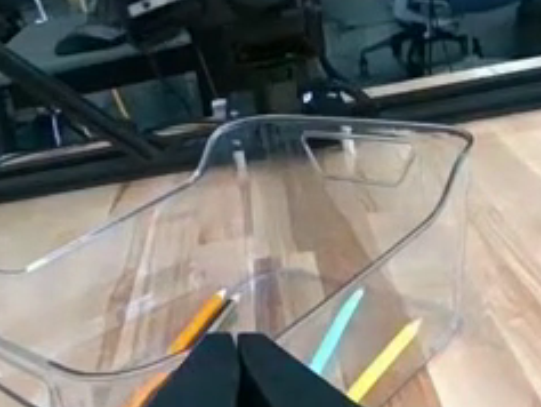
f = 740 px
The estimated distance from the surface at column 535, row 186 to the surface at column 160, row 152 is 34 cm.
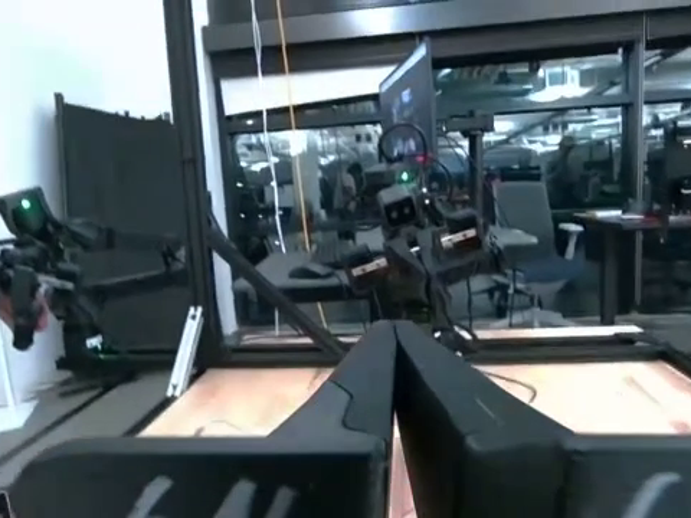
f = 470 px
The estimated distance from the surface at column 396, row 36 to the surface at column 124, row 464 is 424 cm.
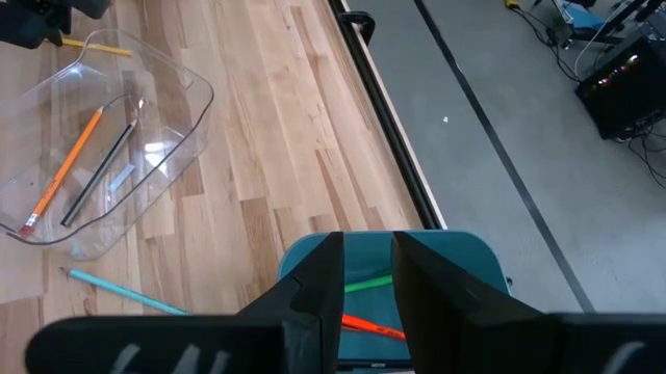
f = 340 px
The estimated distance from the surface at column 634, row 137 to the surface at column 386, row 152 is 291 cm.
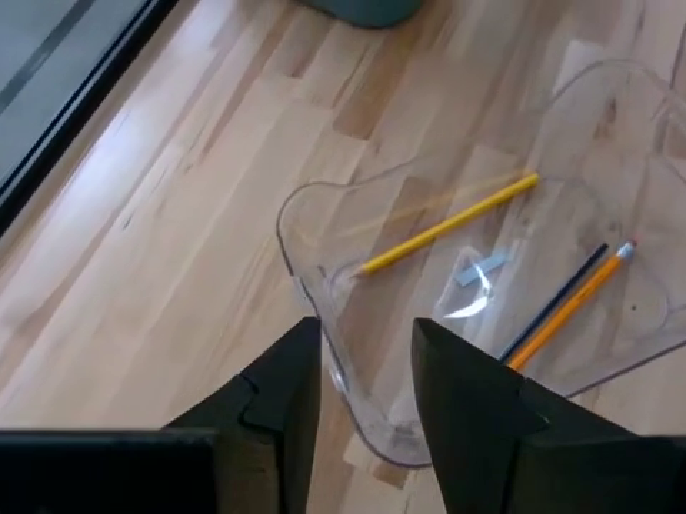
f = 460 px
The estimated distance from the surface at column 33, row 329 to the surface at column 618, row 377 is 45 cm.
